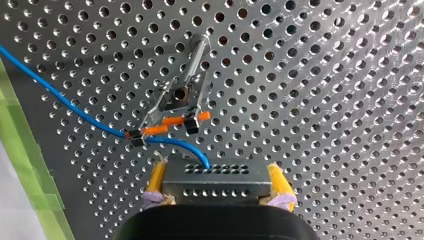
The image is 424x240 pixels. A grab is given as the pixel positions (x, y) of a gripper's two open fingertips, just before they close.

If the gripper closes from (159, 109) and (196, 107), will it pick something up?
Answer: No

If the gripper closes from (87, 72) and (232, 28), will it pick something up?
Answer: No

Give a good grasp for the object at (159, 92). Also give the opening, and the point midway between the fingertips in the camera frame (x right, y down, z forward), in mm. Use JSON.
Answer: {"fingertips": [[154, 51], [189, 149]], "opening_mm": 56, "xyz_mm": [-21, -12, 156]}

